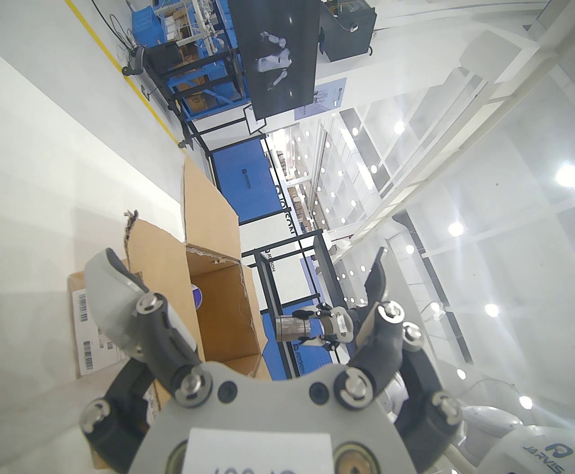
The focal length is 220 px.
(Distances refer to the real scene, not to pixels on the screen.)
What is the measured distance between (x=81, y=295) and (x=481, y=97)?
18.390 feet

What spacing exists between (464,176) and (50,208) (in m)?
5.784

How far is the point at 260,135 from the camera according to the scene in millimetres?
3654

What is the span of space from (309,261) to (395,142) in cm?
351.8

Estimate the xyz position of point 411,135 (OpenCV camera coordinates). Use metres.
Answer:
(2.832, -2.183, 4.331)

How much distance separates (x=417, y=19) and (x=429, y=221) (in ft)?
12.122

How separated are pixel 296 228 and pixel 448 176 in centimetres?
368.3

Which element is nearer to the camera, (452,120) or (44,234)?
(44,234)

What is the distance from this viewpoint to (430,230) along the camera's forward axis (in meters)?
4.770

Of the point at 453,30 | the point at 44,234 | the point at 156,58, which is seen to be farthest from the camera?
the point at 453,30

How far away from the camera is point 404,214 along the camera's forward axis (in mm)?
5459

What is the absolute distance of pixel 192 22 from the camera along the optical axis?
6.745 feet

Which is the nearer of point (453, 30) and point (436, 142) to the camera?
point (453, 30)

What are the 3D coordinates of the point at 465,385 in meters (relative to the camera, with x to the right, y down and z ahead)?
(4.043, 3.078, 4.193)

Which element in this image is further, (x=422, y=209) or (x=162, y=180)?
(x=422, y=209)

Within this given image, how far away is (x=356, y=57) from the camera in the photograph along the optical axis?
3069 millimetres

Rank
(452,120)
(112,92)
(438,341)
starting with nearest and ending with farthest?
1. (112,92)
2. (452,120)
3. (438,341)

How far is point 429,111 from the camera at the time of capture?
3985 mm

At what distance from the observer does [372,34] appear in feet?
9.027

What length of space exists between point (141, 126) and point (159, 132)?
0.346 metres

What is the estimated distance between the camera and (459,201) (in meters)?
4.197

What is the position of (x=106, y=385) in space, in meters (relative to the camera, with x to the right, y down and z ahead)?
(-0.202, 0.173, 0.241)

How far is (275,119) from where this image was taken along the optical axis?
3400 mm
